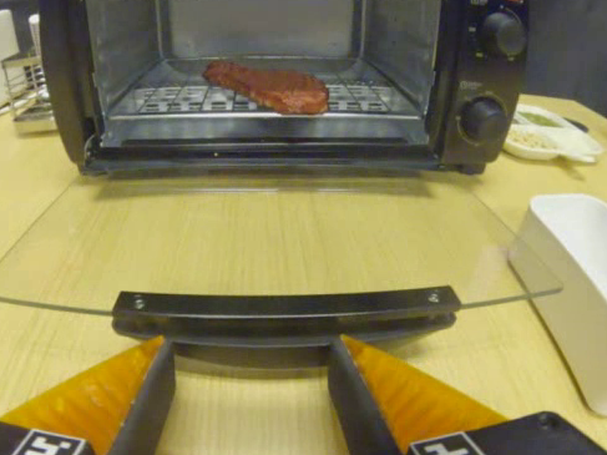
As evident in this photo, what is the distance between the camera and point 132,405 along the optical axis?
0.097 m

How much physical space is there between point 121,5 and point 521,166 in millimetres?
407

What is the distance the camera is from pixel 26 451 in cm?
5.7

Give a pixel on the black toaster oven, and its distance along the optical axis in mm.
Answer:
(282, 54), 436 mm

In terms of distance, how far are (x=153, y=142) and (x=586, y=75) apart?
3.078 feet

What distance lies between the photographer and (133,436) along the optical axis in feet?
0.278

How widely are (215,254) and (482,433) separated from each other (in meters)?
0.179

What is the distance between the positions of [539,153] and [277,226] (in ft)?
0.958

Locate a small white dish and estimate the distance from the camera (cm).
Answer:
(552, 137), 38.1 cm

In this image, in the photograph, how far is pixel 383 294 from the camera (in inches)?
5.90

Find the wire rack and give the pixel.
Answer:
(187, 99)

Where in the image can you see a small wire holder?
(25, 84)

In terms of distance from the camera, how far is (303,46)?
43.6 cm

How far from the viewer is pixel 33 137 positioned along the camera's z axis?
360 mm

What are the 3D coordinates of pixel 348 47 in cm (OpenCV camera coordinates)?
(6.0, -24.8, 44.3)

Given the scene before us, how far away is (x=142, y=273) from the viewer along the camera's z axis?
205 mm

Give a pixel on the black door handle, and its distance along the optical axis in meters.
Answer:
(286,311), 0.140 meters

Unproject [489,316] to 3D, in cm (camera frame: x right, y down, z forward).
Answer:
(10.0, 5.6, 19.5)

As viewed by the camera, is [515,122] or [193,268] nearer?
[193,268]

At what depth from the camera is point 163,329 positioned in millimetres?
142

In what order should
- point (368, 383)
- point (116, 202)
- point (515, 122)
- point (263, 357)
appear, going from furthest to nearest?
point (515, 122), point (116, 202), point (263, 357), point (368, 383)

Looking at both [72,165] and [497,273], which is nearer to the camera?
[497,273]
